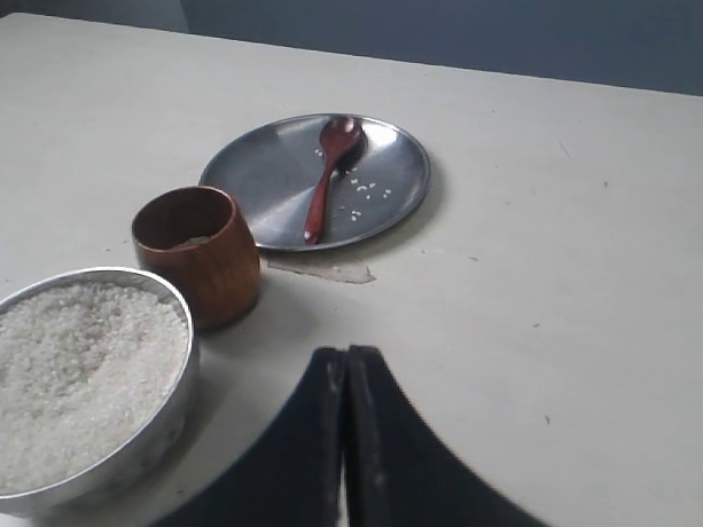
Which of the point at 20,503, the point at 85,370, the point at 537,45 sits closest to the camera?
the point at 20,503

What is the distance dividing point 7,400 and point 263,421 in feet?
0.426

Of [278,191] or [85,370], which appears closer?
[85,370]

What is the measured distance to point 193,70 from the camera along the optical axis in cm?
69.4

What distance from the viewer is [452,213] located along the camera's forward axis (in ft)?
1.466

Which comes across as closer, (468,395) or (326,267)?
(468,395)

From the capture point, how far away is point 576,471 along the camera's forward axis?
0.956 ft

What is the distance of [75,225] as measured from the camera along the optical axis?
0.482 metres

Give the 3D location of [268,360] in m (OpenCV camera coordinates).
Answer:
(-0.052, 0.061, 0.360)

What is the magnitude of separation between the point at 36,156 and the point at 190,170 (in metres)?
0.175

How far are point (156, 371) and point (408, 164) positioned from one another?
0.918ft

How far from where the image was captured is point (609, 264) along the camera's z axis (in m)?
0.392

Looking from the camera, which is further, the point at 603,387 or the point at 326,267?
the point at 326,267

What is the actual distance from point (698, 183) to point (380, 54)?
594mm

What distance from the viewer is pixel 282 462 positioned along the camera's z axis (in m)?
0.075

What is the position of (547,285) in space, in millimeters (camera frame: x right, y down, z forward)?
(132, 15, 383)

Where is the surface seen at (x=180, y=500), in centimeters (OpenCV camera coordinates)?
(-8.8, 12.2, 30.1)

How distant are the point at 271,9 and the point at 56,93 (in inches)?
16.71

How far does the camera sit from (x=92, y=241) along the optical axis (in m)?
0.464

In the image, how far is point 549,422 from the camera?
312 mm

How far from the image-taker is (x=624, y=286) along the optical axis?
37.6cm

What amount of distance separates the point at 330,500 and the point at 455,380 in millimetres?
279

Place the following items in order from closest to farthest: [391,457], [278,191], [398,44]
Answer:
1. [391,457]
2. [278,191]
3. [398,44]
